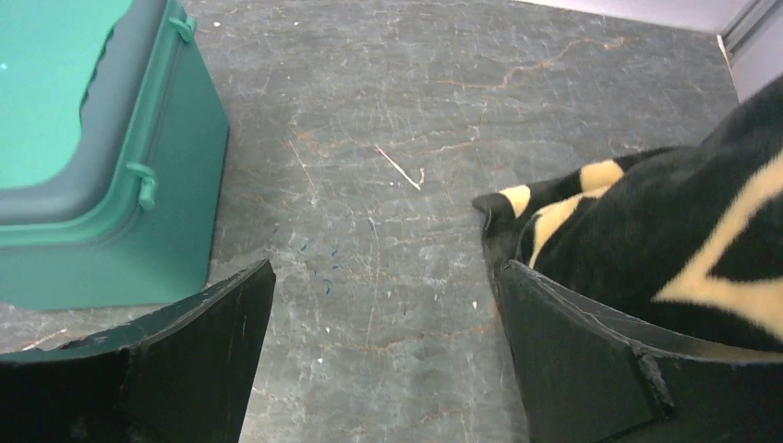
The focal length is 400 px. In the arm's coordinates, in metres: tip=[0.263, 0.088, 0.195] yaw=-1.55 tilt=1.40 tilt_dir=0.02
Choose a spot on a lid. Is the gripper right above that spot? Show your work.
Lid: pixel (77, 41)
Where the gripper would land: (380, 360)
Gap right in the picture ≈ -0.194 m
Gap up in the picture ≈ 0.160 m
Picture right, in the arm's axes = (cos(yaw), sin(yaw)) = (cos(-1.55), sin(-1.55)) = (0.021, -1.000)
Picture up, in the arm's axes = (-sin(yaw), cos(yaw)) = (1.000, 0.021)
Move = gap right × picture right + gap up × picture up = -0.194 × (0.021, -1.000) + 0.160 × (1.000, 0.021) = (0.156, 0.197) m
Goal = tip + move = (0.263, 0.088) + (0.156, 0.197) = (0.419, 0.285) m
Length of the move = √(0.156² + 0.197²) = 0.251 m
Lined up (within 0.02 m)? 0.251 ≥ 0.02, so no
